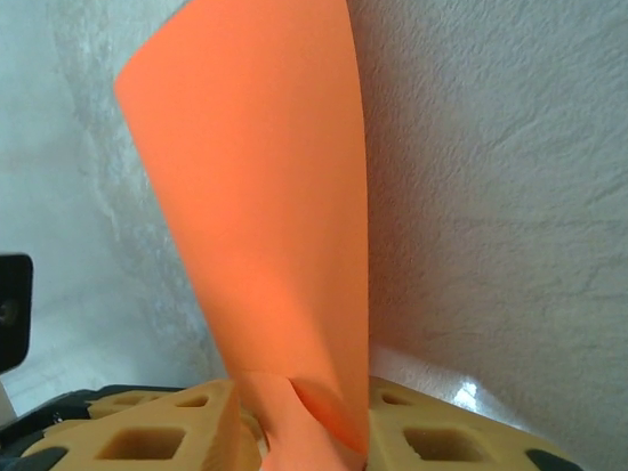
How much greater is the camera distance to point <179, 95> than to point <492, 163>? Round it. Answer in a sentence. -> Point <179, 95> is more remote from the camera than point <492, 163> by 5 centimetres.
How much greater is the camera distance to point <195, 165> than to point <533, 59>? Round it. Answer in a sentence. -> Point <195, 165> is more remote from the camera than point <533, 59> by 6 centimetres.
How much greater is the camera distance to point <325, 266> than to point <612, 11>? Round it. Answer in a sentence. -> Point <325, 266> is more remote from the camera than point <612, 11> by 5 centimetres.
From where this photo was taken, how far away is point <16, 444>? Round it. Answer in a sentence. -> Judging by eye, point <16, 444> is 14 centimetres from the camera.
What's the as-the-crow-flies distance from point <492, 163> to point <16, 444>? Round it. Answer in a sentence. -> The real-world distance between point <492, 163> and point <16, 444> is approximately 16 centimetres.
